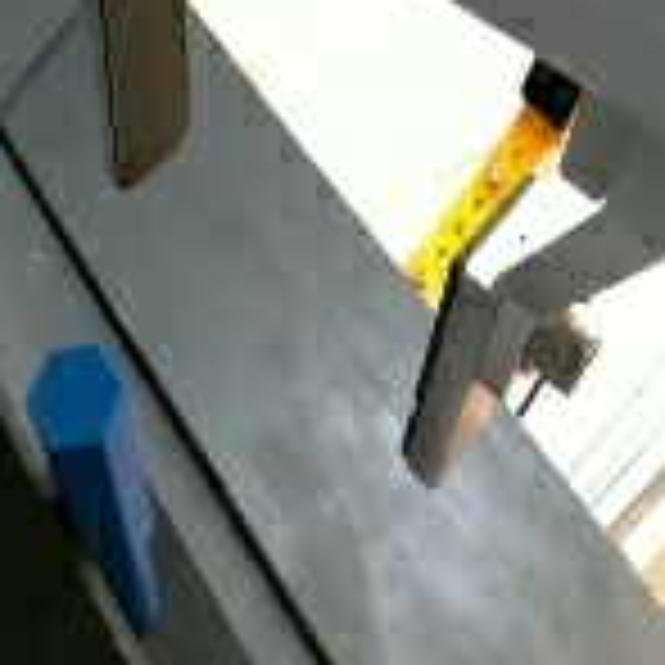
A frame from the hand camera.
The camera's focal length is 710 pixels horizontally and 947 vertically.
What's the range from the camera to point (x=603, y=260)?
=> 9.7 cm.
What's the range from the camera to point (x=631, y=359)?
=> 55.9 cm.
What's the range from the camera to point (x=355, y=413)?
=> 45.9 cm.
What's the range from the camera to point (x=567, y=495)?
=> 48.0 cm.
What's the range from the camera to point (x=323, y=418)?
=> 45.0 cm.
What's the range from the camera to point (x=314, y=314)?
=> 48.9 cm.
What's the range from the camera to point (x=549, y=151)?
=> 55.9 cm.
Kindly provide the distance between point (x=631, y=359) and point (x=323, y=418).
=> 25.1 cm.
